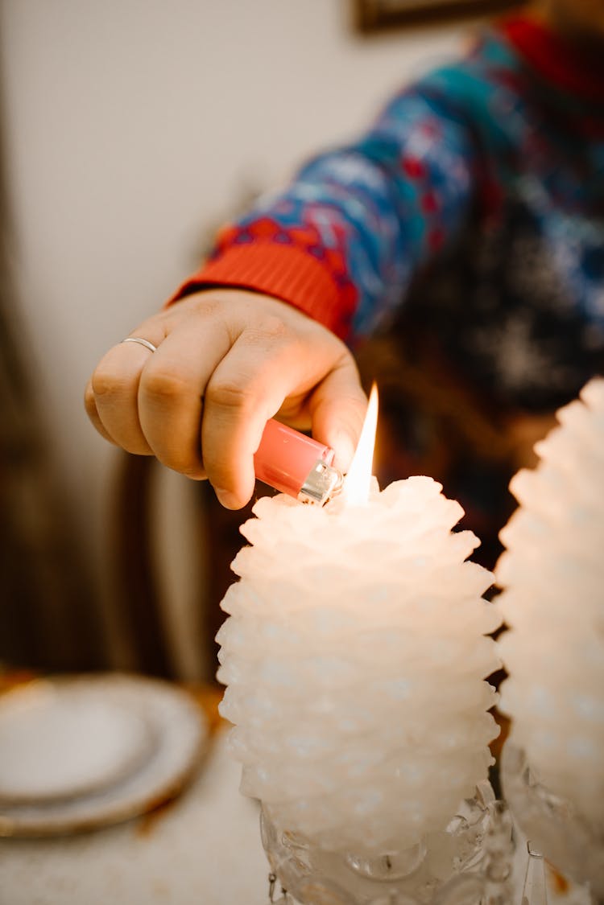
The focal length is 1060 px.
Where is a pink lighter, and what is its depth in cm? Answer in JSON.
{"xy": [296, 464], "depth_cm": 36.8}
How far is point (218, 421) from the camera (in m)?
0.37
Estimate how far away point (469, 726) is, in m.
0.33
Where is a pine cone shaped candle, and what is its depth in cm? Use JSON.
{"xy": [358, 667], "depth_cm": 31.9}
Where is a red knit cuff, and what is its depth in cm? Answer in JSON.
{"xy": [279, 281], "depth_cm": 48.2}
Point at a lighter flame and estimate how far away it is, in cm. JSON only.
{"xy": [363, 457], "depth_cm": 36.1}
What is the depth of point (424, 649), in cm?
32.2
